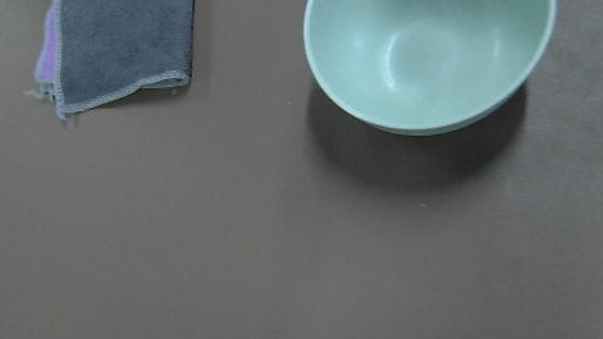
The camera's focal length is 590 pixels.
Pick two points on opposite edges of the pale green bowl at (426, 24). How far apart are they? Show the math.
Real size ≈ 13.5 cm
Edges: (304, 28), (552, 28)
Apparent size = 552 - 304 = 248 px
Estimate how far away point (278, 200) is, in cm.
38.1
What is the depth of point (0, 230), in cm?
43.8
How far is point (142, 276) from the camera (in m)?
0.397
